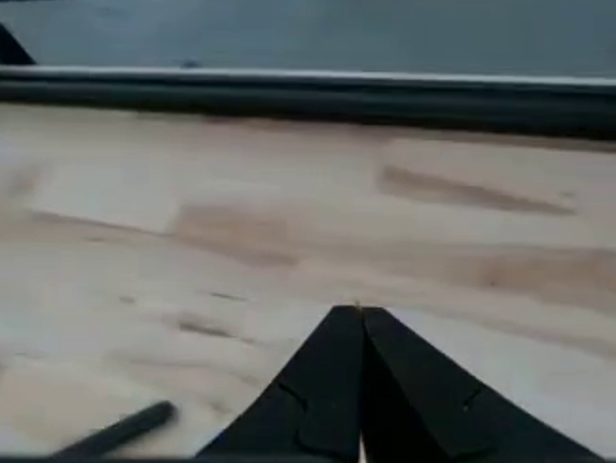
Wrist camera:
The scene depth at the spot at (544,363) is 26 cm.
The distance between the lens and the spot at (29,154) is 46 cm.
The spot at (283,439) appears at a camera distance of 6 cm.
In this photo, of the spot at (112,296) and the spot at (533,21), the more distant one is the spot at (533,21).
Going straight from the spot at (533,21) to the spot at (91,367) covers 161 cm.
Judging by eye, the spot at (91,367) is 33 cm from the camera.
The camera is separated from the spot at (243,346) by 31 cm.
